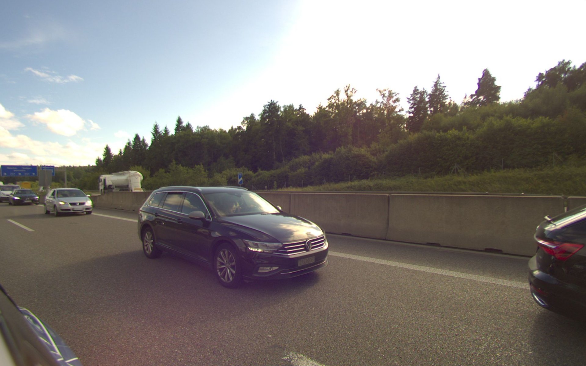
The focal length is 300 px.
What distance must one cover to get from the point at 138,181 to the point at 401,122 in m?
53.0

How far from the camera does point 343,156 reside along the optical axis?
43265mm

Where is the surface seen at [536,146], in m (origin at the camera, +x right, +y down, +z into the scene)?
(23.62, -3.30, 29.02)

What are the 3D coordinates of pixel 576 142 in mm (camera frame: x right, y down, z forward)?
(26909, -3573, 28451)

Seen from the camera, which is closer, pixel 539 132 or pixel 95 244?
pixel 95 244

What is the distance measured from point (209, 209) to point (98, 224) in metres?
10.0

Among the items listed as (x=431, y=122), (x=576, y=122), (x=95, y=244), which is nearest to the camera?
(x=95, y=244)

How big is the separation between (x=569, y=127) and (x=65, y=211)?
40695 mm

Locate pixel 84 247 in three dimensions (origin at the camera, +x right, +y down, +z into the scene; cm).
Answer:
(-501, 157, 749)

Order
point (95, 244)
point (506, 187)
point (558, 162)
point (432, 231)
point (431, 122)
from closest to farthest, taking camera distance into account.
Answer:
point (432, 231)
point (95, 244)
point (506, 187)
point (558, 162)
point (431, 122)

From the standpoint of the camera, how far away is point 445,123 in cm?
5153

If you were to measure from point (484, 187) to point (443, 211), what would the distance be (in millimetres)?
21323

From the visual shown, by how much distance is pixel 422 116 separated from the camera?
57965mm

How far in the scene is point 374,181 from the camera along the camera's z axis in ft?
110

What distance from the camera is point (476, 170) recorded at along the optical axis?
99.9 ft

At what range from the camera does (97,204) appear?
23.4 m

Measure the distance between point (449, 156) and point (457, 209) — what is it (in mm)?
29605

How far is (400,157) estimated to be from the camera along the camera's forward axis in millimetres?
36583

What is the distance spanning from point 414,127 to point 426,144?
86.9 feet

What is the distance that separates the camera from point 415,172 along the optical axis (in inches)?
1399

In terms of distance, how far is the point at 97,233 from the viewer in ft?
33.0

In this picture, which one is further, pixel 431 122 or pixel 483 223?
pixel 431 122

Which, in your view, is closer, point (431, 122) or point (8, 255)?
point (8, 255)
